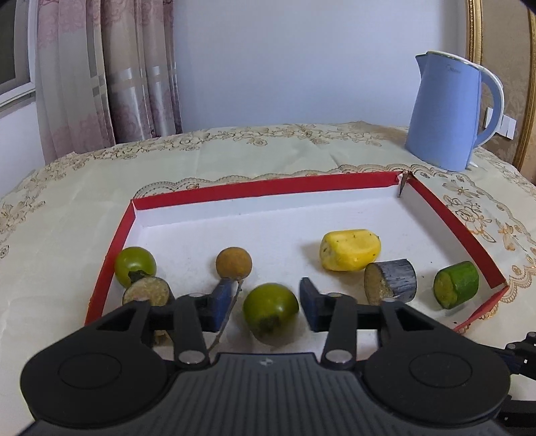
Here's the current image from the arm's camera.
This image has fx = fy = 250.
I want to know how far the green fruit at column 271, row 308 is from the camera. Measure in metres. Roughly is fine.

The depth is 0.13 metres.

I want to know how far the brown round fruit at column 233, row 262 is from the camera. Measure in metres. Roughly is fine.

The depth is 0.18 metres.

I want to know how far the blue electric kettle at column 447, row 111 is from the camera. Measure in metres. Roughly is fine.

The depth is 0.34 metres.

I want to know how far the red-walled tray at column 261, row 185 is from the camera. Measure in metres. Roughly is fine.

The depth is 0.25 metres.

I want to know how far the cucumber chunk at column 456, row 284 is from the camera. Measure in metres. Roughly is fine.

The depth is 0.14 metres.

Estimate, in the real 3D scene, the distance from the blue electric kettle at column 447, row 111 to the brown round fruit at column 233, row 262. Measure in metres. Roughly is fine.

Estimated: 0.46 metres.

